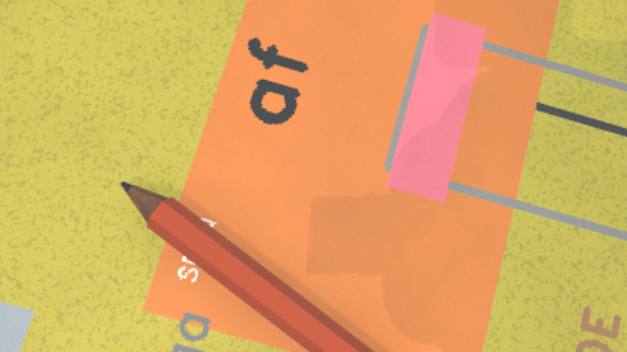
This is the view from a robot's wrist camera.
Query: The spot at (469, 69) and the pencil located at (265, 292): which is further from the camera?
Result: the spot at (469, 69)
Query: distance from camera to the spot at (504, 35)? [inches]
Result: approx. 8.0 inches
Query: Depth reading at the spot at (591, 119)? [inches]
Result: approx. 7.8 inches
